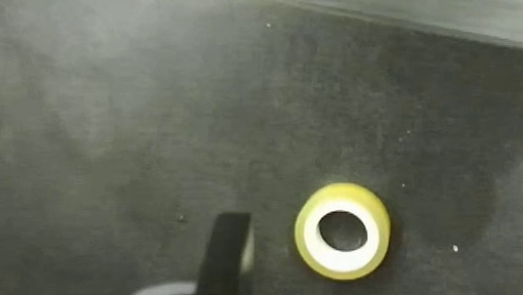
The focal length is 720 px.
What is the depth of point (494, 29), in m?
1.13
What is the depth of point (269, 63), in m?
0.34
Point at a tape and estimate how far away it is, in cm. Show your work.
Position in the image: (337, 263)
Edge pixels: (342, 183), (342, 279)
Size in pixels = 279 − 183 = 96 px
Physical size ≈ 4.7 cm
Distance from the camera = focal length × physical size ÷ size in pixels = 720 × 4.7 ÷ 96 = 35.2 cm
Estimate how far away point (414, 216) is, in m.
0.35
